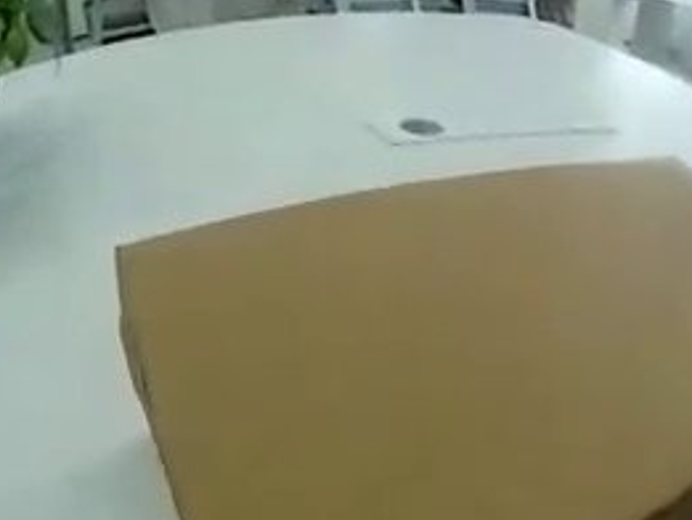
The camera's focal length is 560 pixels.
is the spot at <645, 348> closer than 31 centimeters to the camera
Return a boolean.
true
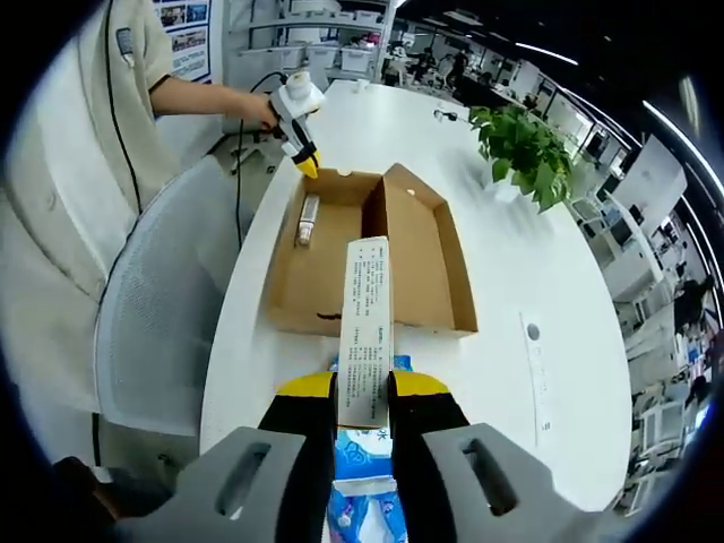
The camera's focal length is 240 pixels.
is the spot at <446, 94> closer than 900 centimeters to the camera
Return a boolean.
true
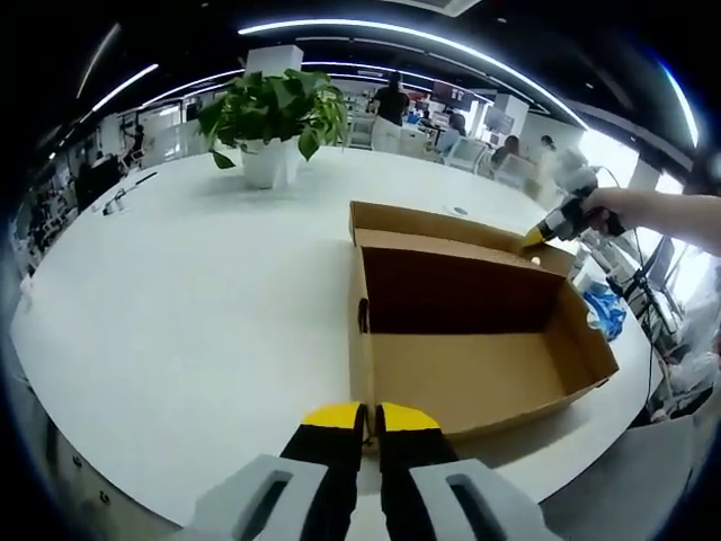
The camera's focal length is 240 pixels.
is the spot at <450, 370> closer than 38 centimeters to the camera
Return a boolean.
true
